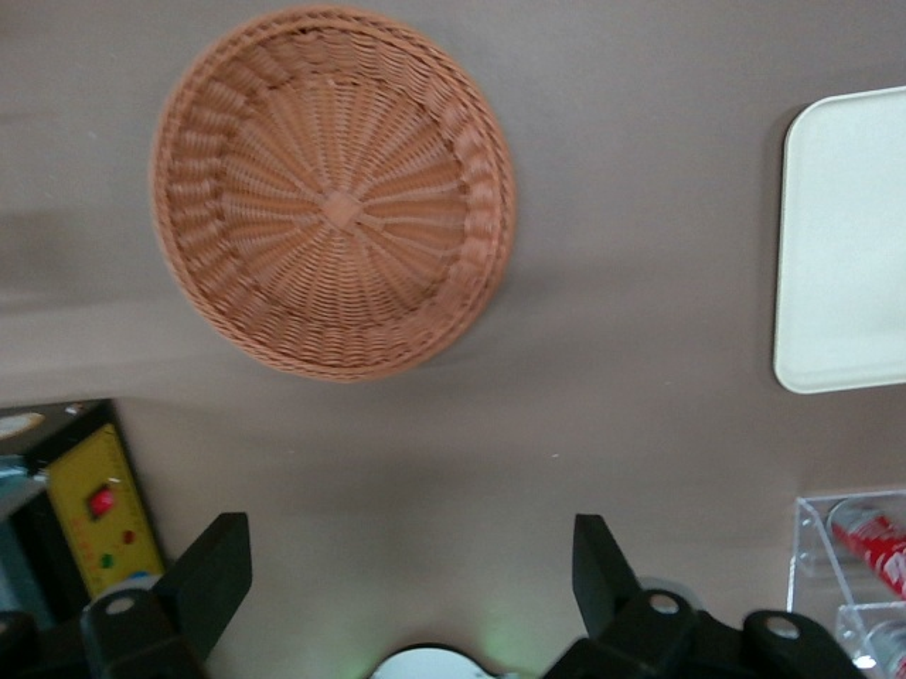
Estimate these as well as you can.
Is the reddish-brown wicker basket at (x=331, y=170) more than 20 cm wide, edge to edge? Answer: Yes
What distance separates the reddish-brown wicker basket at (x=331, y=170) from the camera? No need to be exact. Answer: 47 cm
